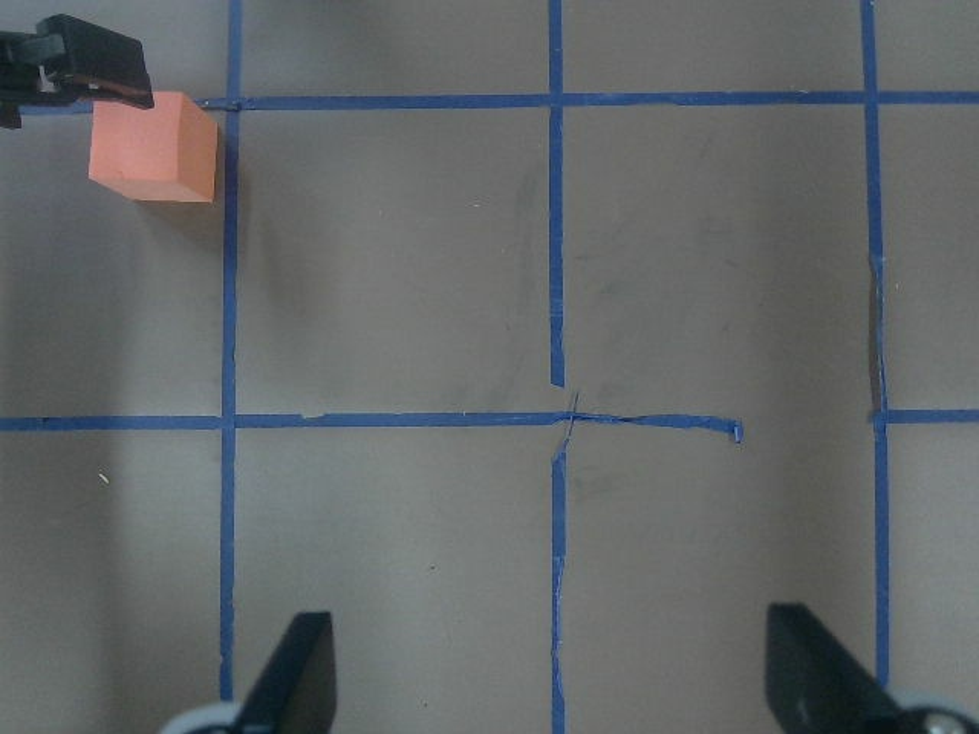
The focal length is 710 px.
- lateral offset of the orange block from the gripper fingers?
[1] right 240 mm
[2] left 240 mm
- [2]
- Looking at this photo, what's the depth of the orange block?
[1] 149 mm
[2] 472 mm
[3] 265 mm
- [2]
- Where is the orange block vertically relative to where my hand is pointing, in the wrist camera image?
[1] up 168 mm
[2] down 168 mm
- [1]
